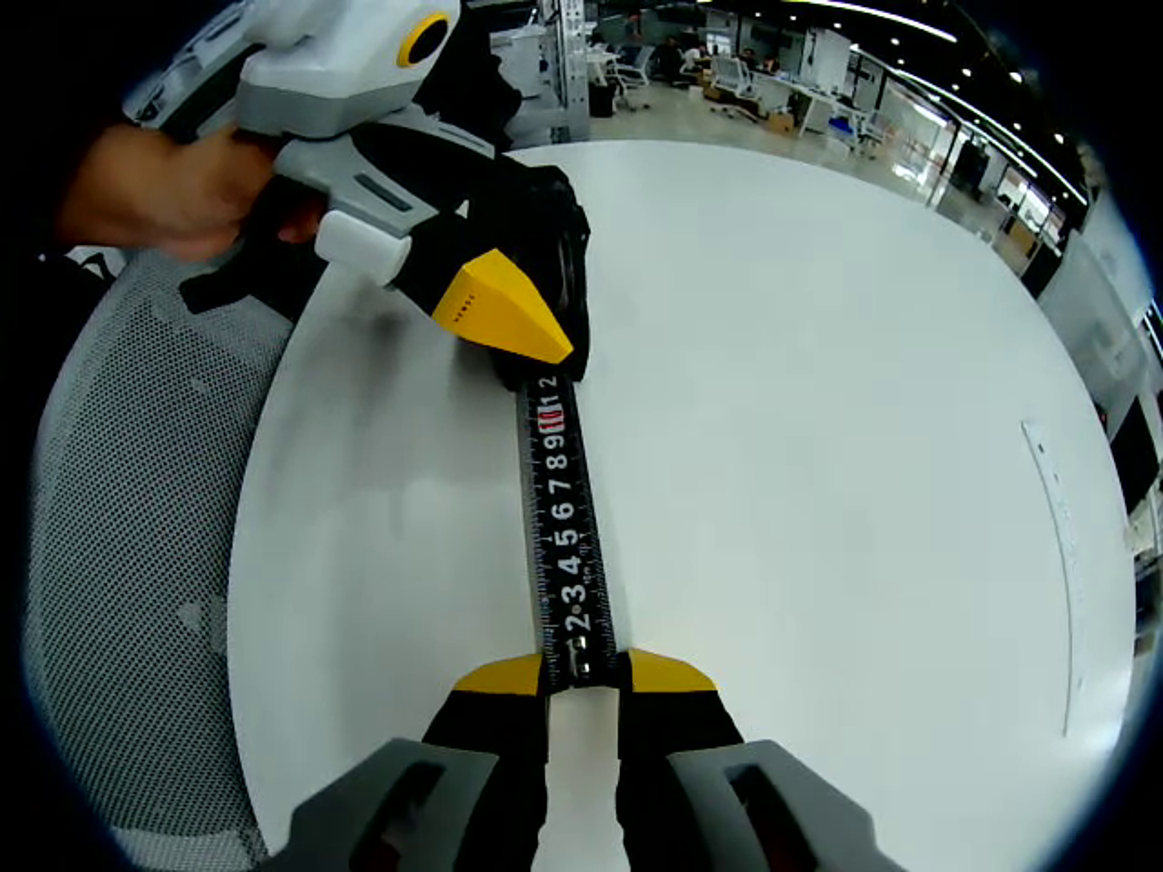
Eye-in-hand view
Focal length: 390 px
Not the length, the width: how wide is the black numbered steel blade at (578,649)?
Answer: about 23 mm
So how far away from us is the black numbered steel blade at (578,649) in this picture?
Answer: about 106 mm
